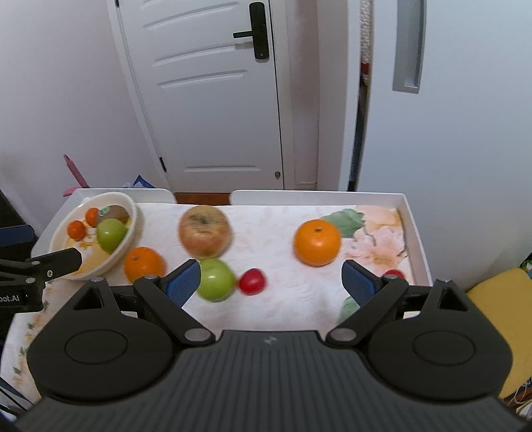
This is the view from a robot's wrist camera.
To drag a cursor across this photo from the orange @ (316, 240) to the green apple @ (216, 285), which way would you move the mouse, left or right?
left

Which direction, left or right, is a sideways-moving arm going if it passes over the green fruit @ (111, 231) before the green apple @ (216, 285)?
right

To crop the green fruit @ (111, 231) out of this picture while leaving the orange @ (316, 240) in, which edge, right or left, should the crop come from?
left

